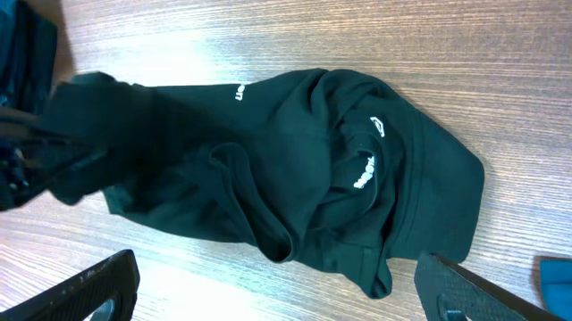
I'd like the distance from the camera to the surface at <48, 250>. (in mm) Just the number.
437

Tell me the distance from the viewpoint to the surface at <204, 83>. (in mm) Just the number.
352

depth of the surface at <451, 306>
(in mm) Just the number.
79

Distance of the surface at <481, 238> from the lens, in mm? Just the number.
249

What's the camera depth reading for the surface at <475, 184>, in mm? Just the number.
233

Say the depth of the surface at <422, 198>. (in mm) Just the number.
232

What's the distance to the surface at <381, 173> from the camera position, in mm? Just the number.
230

